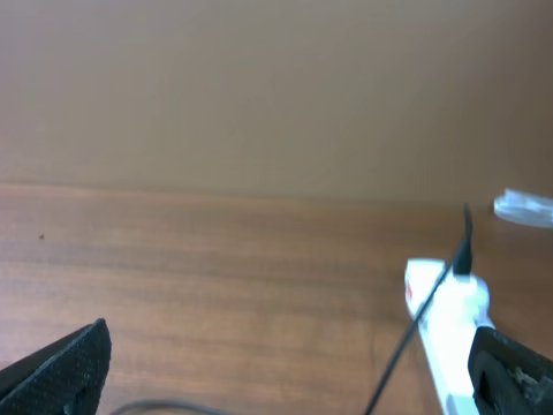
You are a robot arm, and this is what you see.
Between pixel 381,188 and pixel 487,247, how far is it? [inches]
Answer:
7.2 in
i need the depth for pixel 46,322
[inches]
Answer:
14.3 in
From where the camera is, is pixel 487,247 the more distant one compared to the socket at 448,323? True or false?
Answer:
true
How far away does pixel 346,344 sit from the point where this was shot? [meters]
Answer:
0.342 m
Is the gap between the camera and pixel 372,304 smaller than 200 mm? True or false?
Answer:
false
